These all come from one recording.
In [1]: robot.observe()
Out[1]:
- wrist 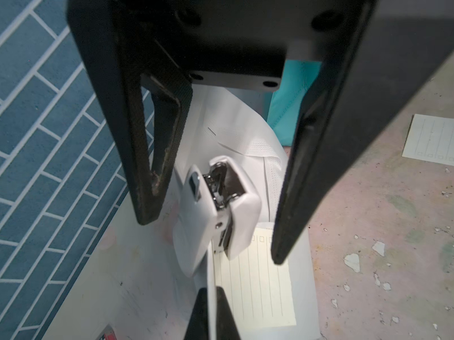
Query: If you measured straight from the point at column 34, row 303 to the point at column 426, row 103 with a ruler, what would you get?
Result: approx. 77.8 cm
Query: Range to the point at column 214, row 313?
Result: approx. 7.1 cm
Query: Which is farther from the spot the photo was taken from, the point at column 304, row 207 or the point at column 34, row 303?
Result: the point at column 34, row 303
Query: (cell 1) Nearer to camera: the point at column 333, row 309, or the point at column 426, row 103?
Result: the point at column 333, row 309
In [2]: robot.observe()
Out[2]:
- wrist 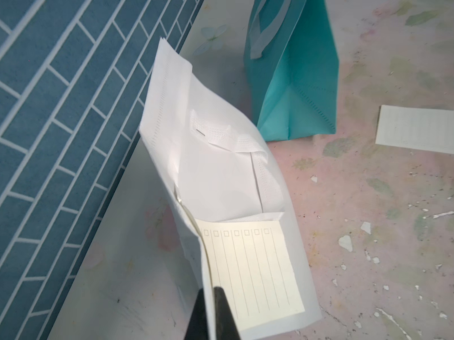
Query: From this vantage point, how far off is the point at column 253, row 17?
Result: approx. 34.8 cm
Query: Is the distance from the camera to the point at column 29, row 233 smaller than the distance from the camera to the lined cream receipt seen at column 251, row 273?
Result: no
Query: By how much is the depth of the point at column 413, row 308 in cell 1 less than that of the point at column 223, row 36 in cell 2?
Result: 31.1 cm
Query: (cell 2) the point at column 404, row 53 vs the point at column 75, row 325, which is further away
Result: the point at column 404, row 53
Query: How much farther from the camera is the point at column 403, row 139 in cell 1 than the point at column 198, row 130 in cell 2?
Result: 14.0 cm
